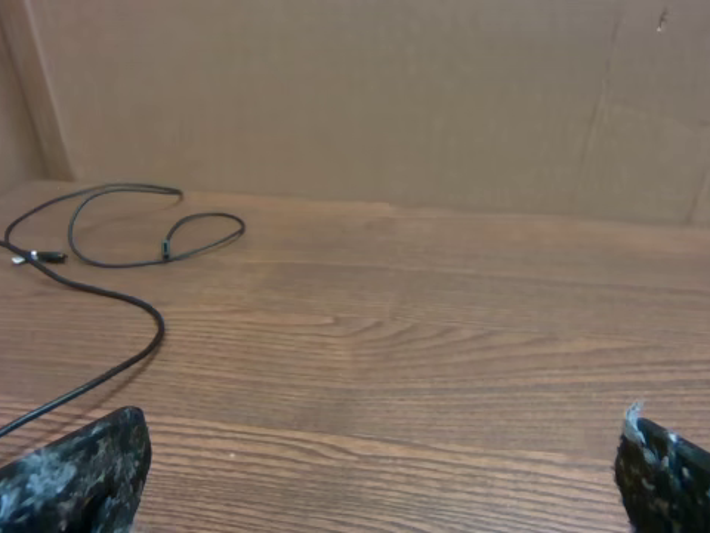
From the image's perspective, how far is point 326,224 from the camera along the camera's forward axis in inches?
22.01

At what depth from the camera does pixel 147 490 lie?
270mm

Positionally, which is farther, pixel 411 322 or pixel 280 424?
pixel 411 322

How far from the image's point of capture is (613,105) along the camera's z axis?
0.517 metres

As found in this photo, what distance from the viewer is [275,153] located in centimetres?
61.0

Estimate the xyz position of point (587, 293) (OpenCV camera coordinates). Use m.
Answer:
(0.218, 0.026, 0.432)

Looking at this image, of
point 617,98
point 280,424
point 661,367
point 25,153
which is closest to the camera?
point 280,424

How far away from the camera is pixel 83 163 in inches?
26.19

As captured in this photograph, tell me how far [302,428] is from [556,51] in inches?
18.16

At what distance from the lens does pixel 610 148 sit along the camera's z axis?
1.766 feet

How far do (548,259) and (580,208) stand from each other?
136 mm

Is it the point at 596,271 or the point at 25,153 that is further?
the point at 25,153

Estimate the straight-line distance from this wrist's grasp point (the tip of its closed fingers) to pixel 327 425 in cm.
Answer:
22.4

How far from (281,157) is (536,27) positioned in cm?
32.8

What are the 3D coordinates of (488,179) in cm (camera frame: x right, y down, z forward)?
(16.5, -10.6, 58.1)

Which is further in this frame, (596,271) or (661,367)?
(596,271)

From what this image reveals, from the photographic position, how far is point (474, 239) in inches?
20.81

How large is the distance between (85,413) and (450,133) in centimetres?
45.2

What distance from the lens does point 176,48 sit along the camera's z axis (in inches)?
22.41

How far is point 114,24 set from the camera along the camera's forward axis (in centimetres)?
56.8

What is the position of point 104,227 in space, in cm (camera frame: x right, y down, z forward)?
(-27.9, -4.4, 55.6)

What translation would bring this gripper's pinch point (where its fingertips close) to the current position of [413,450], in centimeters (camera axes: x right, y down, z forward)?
(3.0, 7.8, 19.3)

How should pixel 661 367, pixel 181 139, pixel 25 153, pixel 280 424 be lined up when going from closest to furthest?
pixel 280 424 → pixel 661 367 → pixel 181 139 → pixel 25 153

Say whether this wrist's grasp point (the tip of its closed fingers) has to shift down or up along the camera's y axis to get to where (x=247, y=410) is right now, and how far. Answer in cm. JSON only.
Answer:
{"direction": "down", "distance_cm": 6.1}

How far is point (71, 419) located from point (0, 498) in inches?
11.53

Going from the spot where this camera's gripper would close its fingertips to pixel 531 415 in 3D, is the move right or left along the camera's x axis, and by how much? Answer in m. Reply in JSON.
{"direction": "right", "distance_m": 0.111}

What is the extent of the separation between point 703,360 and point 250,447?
0.340 m
